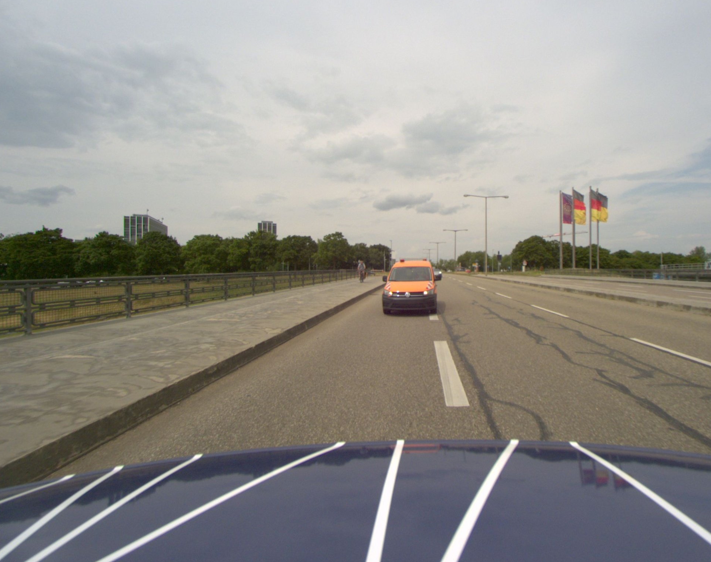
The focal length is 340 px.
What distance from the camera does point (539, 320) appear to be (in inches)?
374

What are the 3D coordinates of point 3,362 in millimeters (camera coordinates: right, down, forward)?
(-5357, 1244, 6065)

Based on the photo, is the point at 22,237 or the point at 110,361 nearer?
the point at 110,361

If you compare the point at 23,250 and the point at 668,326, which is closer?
the point at 668,326

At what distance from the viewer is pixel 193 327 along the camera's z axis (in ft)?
29.1

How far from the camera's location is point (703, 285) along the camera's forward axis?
22152 millimetres

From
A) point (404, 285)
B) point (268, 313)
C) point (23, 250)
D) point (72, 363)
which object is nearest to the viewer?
point (72, 363)

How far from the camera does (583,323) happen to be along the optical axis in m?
8.57

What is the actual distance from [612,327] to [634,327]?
0.54 metres

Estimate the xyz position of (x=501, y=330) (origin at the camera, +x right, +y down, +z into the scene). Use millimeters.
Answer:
(3829, 1295, 8359)

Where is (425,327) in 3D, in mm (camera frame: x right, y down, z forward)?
(2007, 1308, 9349)

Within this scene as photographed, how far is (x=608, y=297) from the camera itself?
1244 centimetres

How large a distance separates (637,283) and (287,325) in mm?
33091

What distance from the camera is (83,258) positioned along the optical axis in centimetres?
8928

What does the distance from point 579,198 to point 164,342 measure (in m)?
84.6

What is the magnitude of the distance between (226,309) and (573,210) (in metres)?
82.6

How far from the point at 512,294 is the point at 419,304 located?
30.1 feet

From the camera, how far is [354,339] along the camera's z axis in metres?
8.00

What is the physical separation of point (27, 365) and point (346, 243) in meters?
75.3

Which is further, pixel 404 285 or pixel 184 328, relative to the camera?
pixel 404 285

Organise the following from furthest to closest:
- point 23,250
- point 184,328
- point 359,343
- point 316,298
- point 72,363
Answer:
point 23,250 > point 316,298 > point 184,328 > point 359,343 > point 72,363

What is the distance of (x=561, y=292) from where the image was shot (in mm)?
16955

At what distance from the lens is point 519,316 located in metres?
10.4
